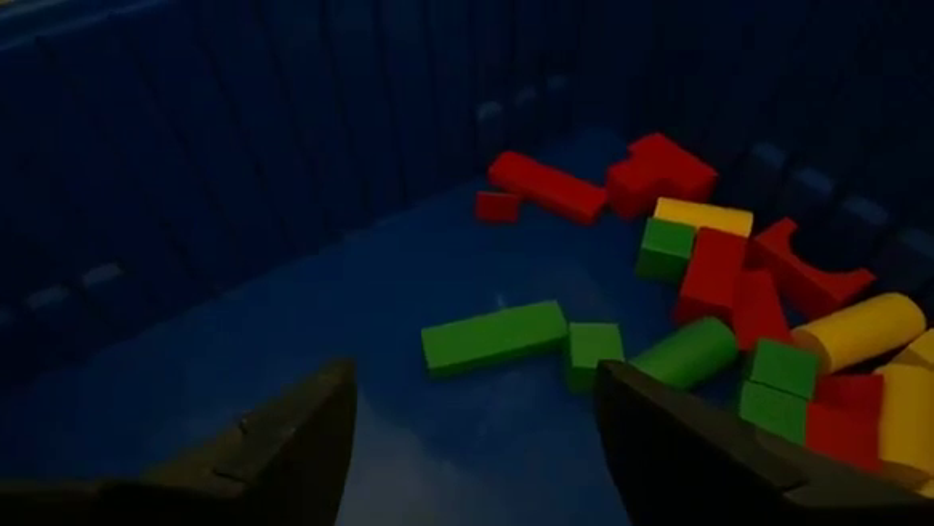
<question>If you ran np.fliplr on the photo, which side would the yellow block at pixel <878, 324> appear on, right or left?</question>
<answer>Left</answer>
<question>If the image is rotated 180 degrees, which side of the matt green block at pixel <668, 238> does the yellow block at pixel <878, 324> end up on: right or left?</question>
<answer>Left</answer>
